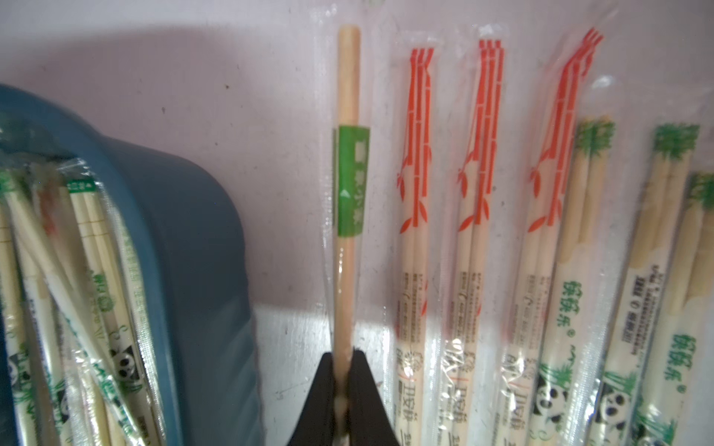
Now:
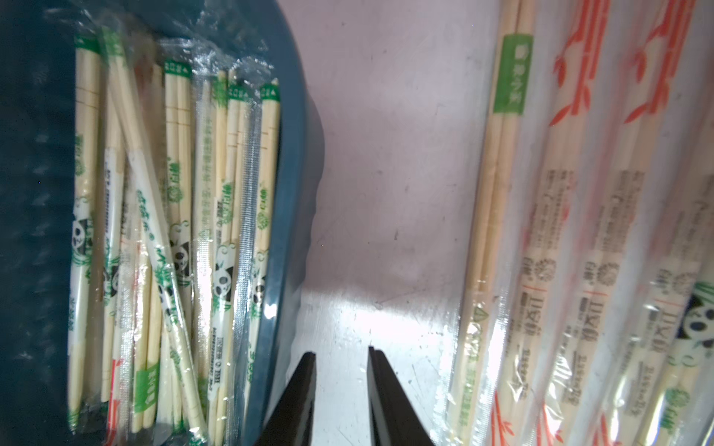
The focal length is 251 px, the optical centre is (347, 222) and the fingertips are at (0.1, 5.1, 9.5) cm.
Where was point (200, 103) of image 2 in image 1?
[111, 210]
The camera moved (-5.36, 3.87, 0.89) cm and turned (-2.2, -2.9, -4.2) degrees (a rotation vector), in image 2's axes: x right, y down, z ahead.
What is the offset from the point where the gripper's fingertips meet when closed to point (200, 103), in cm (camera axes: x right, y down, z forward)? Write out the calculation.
Match in image 1: (111, 210)
Lens distortion: small
Without the rotation = (111, 210) rotated by (2.2, 2.9, 4.2) degrees = (135, 185)
Parallax in y = 185 - 103 = 82 px
Pixels from centre = 185 - 222 = -37 px
Depth = (focal length * move down - pixels from centre * move ahead) / parallax = (251 * 3.87 - (-37) * 0.89) / 82 = (971.37 - (-32.93)) / 82 = 1004.3 / 82 = 12.2 cm
Right of the camera: about -7.2 cm
Down from the camera: about -5.4 cm
From the fingertips = (right, down, depth) - fingertips = (-7.2, -5.4, 12.2) - (0.1, 5.1, 9.5) = (-7.3, -10.5, 2.7) cm
Between the fingers? no
